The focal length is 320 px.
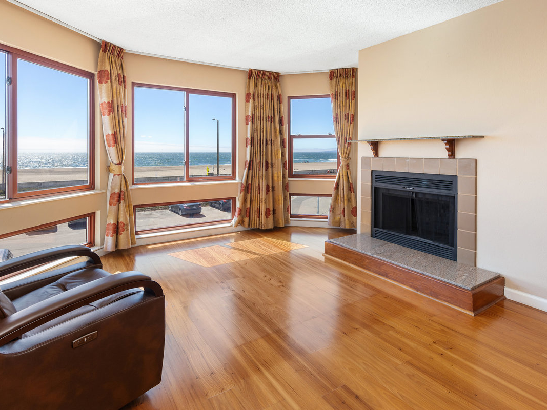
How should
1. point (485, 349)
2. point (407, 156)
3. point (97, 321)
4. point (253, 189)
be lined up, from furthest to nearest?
1. point (253, 189)
2. point (407, 156)
3. point (485, 349)
4. point (97, 321)

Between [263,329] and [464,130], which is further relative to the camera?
[464,130]

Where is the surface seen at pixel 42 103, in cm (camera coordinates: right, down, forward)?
(-243, -107, 332)

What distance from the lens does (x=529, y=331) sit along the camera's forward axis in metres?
2.33

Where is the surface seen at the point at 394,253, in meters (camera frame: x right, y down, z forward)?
(1.29, 0.52, 3.46)

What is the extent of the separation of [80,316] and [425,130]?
3.49 meters

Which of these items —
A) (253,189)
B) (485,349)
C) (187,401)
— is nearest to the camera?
(187,401)

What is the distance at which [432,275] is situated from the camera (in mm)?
2855

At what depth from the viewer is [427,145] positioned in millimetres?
3459

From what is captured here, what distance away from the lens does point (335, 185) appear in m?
5.26

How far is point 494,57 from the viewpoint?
2880 millimetres

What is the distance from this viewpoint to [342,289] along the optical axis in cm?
304

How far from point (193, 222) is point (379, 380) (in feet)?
13.2

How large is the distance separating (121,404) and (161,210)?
3.91m

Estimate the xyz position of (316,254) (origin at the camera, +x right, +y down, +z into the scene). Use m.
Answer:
(0.53, 0.63, 4.08)

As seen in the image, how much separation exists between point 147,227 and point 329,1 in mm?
3689

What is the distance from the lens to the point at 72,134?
3.71 m

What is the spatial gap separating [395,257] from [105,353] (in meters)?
2.80

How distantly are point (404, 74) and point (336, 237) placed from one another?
2.35 m

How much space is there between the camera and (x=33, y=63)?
3.19 m

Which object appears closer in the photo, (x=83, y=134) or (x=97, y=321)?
(x=97, y=321)

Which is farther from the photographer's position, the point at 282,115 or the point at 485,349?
the point at 282,115

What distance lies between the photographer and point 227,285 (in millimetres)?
3120
